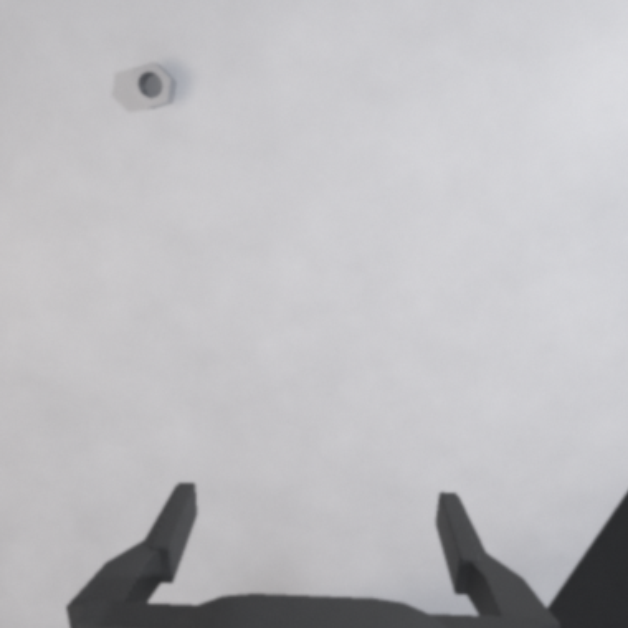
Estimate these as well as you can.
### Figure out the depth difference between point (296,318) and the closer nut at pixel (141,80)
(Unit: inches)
roughly 2.6 inches

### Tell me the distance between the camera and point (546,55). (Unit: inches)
roughly 12.3 inches

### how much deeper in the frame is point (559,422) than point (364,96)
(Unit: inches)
roughly 3.3 inches

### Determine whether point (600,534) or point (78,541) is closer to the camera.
point (78,541)

